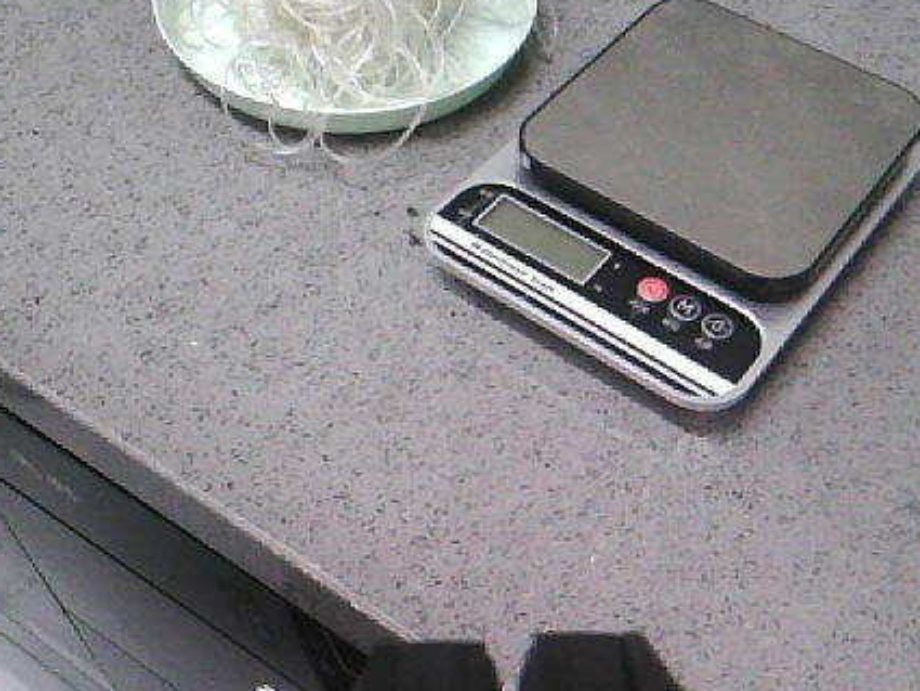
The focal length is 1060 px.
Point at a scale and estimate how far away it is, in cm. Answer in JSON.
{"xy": [672, 213], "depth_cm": 42.0}
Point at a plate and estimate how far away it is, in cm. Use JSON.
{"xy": [488, 35], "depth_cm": 51.8}
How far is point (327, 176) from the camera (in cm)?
47.4
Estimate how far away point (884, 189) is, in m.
0.442
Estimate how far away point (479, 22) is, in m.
0.521
